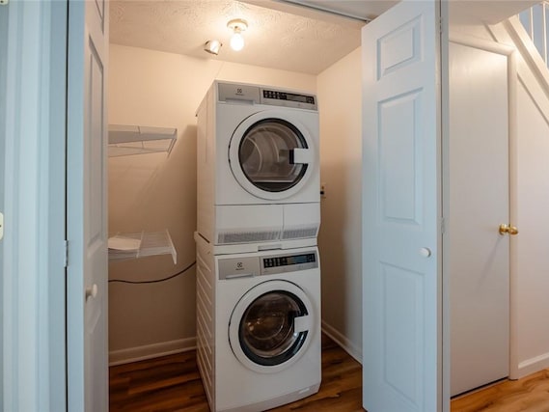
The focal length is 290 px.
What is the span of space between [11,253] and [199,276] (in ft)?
4.29

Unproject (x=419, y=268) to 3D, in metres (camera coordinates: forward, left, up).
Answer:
(1.30, -0.65, -0.28)

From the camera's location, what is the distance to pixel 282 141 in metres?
1.69

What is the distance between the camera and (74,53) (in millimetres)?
796

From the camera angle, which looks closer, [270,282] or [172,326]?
[270,282]

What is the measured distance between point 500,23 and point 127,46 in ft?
8.29

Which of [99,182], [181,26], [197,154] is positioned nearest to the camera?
[99,182]

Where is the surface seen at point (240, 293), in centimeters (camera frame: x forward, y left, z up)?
(154, 18, -47)

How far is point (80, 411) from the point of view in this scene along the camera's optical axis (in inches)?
32.2

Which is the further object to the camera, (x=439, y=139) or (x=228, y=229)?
(x=228, y=229)

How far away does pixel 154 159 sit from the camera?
2195mm

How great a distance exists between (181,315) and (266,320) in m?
0.91

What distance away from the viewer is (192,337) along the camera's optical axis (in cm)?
230

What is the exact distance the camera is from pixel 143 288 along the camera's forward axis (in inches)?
85.8

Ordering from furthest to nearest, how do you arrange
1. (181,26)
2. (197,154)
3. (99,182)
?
(197,154) → (181,26) → (99,182)

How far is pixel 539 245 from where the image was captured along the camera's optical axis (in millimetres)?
1930

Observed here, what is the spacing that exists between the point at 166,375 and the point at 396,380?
1.47 m

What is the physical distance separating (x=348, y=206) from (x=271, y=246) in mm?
895

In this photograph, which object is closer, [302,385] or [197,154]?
[302,385]

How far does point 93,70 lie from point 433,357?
1.72 meters

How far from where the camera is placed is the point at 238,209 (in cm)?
154

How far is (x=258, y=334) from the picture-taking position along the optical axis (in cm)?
169

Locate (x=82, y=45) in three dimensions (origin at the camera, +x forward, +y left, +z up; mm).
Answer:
(805, 544, 453)
